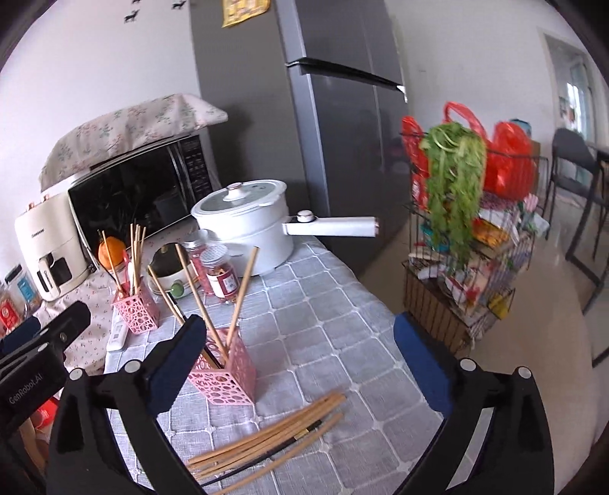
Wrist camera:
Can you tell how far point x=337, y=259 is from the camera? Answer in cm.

56.0 cm

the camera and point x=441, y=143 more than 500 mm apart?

no

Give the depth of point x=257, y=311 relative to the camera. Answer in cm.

45.0 cm

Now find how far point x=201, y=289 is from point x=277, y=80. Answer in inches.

24.1 in

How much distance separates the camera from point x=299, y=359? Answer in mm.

341 mm

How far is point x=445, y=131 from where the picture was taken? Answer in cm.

28.8 cm

